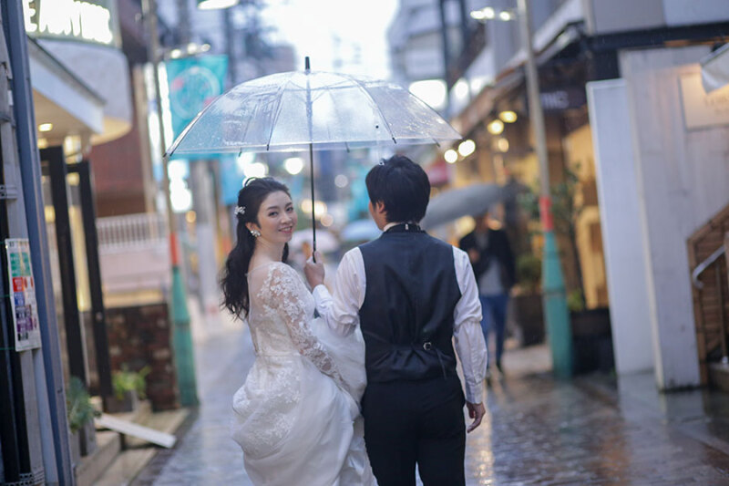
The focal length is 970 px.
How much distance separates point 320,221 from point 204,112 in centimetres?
7386

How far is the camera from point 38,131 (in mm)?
9430

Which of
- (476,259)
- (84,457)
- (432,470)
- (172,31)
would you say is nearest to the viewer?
(432,470)

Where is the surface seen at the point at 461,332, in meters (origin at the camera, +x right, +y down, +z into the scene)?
(0.43, 0.40, 4.30)

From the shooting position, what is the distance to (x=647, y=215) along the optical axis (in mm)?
9516

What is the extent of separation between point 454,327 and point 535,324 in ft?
37.9

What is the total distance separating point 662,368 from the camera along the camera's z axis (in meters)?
9.53

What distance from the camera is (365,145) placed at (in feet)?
20.3

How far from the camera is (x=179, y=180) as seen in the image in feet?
96.5

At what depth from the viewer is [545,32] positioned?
15.1 meters

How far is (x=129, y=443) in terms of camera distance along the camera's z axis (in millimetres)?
9695

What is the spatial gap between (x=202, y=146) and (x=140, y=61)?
22.6 metres

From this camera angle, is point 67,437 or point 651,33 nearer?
point 67,437

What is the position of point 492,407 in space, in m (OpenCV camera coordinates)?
(1.32, 1.69, 9.98)

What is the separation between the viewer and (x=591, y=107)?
36.7 ft

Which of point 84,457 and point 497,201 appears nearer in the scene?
point 84,457

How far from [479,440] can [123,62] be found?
25.9 ft

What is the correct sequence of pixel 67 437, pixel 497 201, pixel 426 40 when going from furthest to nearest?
1. pixel 426 40
2. pixel 497 201
3. pixel 67 437

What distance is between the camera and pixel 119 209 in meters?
28.2

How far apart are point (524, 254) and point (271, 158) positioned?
27.9 metres

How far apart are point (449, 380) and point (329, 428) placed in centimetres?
70

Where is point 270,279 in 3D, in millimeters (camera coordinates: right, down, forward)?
(-457, 177, 4707)

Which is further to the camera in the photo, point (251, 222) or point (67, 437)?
point (67, 437)
